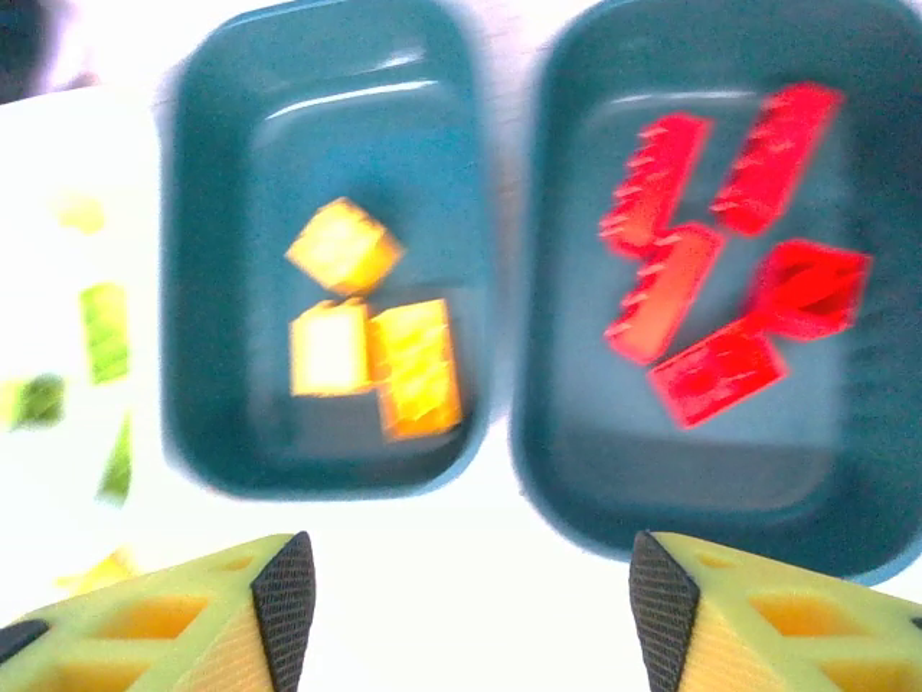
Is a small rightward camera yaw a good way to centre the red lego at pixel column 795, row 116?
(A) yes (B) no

A

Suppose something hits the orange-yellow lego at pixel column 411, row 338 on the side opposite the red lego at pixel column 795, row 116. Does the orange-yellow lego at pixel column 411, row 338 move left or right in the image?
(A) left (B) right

B

